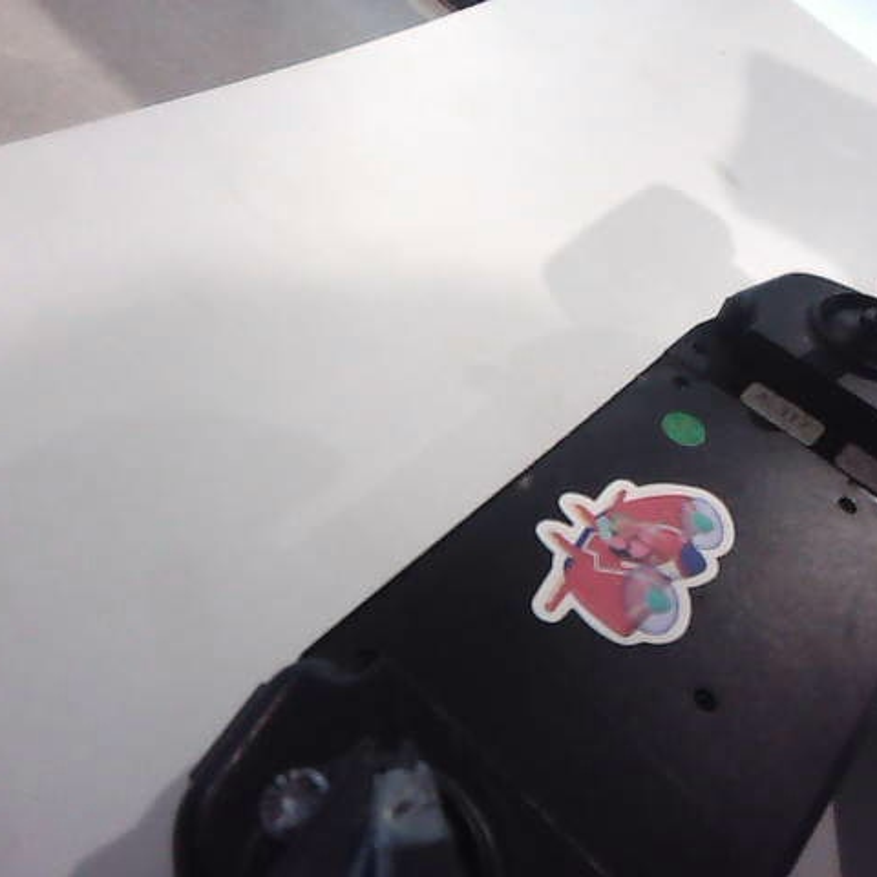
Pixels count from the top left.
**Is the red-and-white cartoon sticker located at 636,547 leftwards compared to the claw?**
No

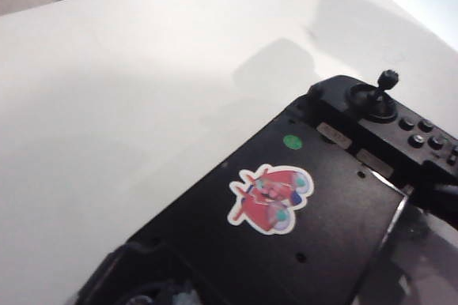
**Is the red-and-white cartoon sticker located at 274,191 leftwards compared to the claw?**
No

